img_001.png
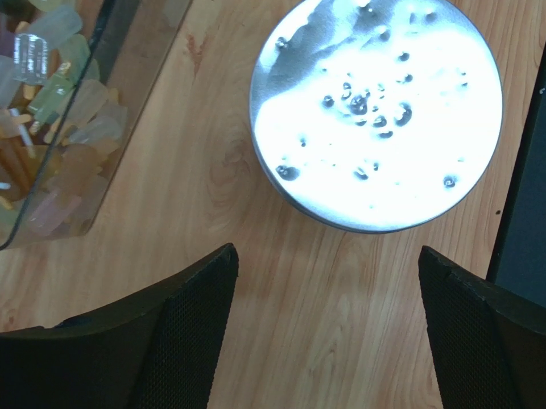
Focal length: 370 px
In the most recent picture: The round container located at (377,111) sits 0.059 m from the gripper's fingertips.
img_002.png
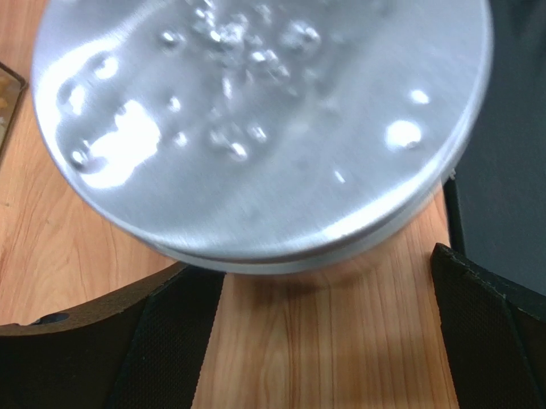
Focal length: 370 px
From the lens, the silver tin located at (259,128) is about 0.067 m away.
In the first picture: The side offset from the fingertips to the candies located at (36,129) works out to 0.151 m to the left.
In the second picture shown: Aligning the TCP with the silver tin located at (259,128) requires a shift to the left.
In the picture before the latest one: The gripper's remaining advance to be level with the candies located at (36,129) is 0.071 m.
